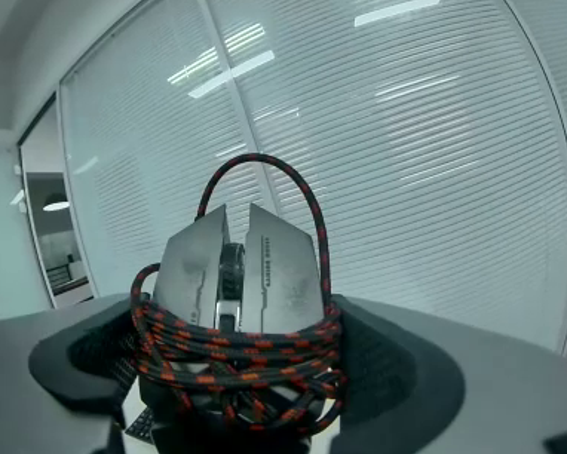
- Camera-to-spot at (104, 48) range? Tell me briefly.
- The depth is 74.6 cm.
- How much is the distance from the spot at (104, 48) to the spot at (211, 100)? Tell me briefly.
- roughly 87.5 cm
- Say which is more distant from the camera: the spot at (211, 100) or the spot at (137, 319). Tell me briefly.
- The spot at (211, 100) is deeper.
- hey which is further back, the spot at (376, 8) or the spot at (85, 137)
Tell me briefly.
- The spot at (85, 137) is the farther one.
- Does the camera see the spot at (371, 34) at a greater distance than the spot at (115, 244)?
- Nope.
